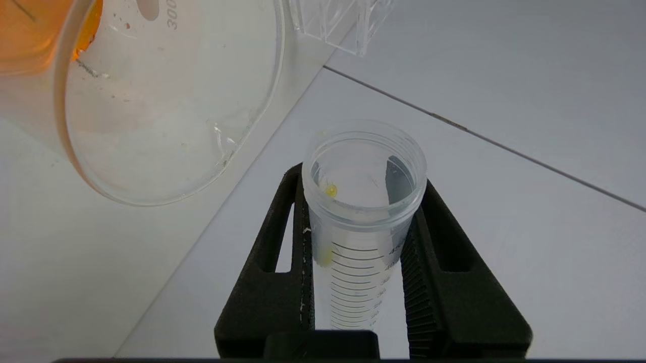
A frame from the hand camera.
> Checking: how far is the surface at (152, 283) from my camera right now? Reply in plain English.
The distance from the camera to the surface at (152, 283) is 31.2 centimetres.
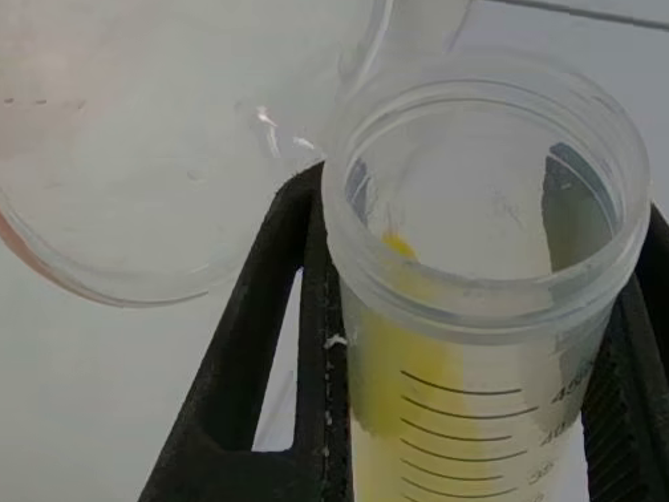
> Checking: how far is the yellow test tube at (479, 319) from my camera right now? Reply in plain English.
The distance from the camera to the yellow test tube at (479, 319) is 8.9 centimetres.
